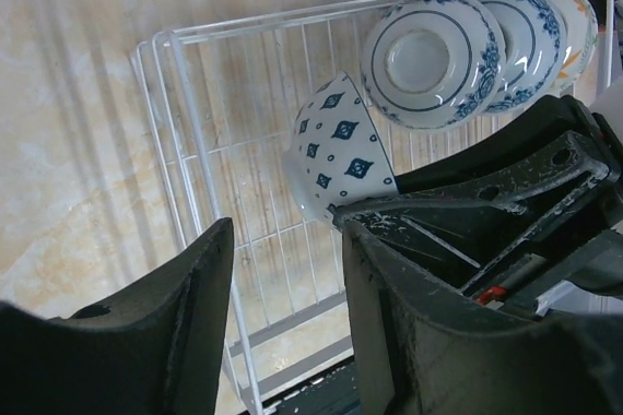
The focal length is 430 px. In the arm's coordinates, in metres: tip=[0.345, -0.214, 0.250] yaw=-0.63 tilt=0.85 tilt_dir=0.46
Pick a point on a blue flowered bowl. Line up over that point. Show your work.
Blue flowered bowl: at (338, 166)
Going straight down, the gripper lands at: (164, 166)
Gap right in the picture ≈ 0.061 m
Gap up in the picture ≈ 0.013 m
Picture right, in the arm's axes = (cos(yaw), sin(yaw)) = (cos(-0.63), sin(-0.63)) = (0.808, -0.589)
Picture up, in the arm's axes = (-sin(yaw), cos(yaw)) = (0.589, 0.808)
Move = gap right × picture right + gap up × picture up = 0.061 × (0.808, -0.589) + 0.013 × (0.589, 0.808) = (0.057, -0.025) m
New position = tip + move = (0.345, -0.214) + (0.057, -0.025) = (0.402, -0.239) m
Distance to move = √(0.057² + (-0.025)²) = 0.062 m
Lined up to begin with (within 0.02 m)? 0.062 ≥ 0.02, so no
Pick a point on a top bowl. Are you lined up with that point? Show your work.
Top bowl: at (435, 48)
Going straight down, the gripper lands at: (164, 166)
Gap right in the picture ≈ 0.173 m
Gap up in the picture ≈ 0.087 m
Picture right, in the arm's axes = (cos(yaw), sin(yaw)) = (cos(-0.63), sin(-0.63)) = (0.808, -0.589)
Picture up, in the arm's axes = (-sin(yaw), cos(yaw)) = (0.589, 0.808)
Move = gap right × picture right + gap up × picture up = 0.173 × (0.808, -0.589) + 0.087 × (0.589, 0.808) = (0.191, -0.032) m
New position = tip + move = (0.345, -0.214) + (0.191, -0.032) = (0.536, -0.246) m
Distance to move = √(0.191² + (-0.032)²) = 0.194 m
Lined up (within 0.02 m)? 0.194 ≥ 0.02, so no
